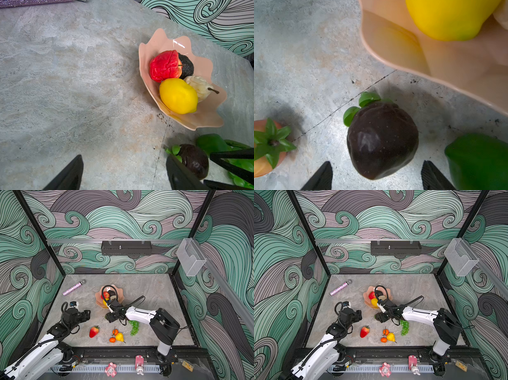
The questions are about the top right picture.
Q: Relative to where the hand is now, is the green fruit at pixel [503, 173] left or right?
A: right
